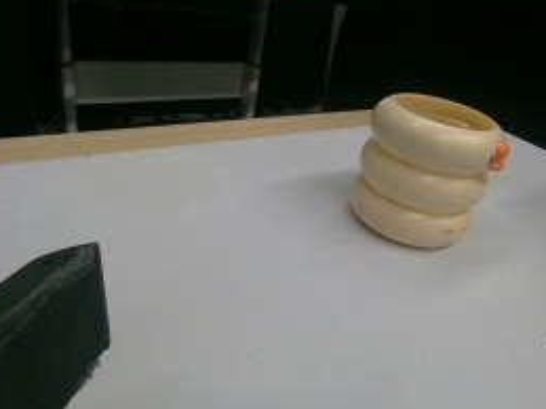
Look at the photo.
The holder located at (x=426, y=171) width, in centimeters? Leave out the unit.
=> 9.7
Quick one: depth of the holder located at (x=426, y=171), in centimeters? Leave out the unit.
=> 32.9
